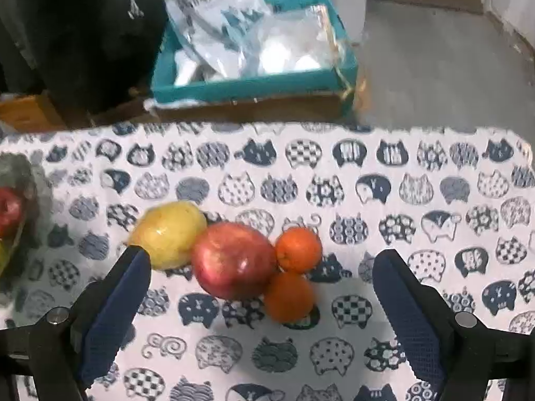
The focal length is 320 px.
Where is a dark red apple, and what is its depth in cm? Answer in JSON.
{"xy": [234, 259], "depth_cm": 25.4}
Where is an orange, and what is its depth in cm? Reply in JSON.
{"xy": [288, 297], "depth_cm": 25.1}
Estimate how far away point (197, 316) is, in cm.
28.2
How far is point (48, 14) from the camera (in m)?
0.473
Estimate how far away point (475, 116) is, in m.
0.880
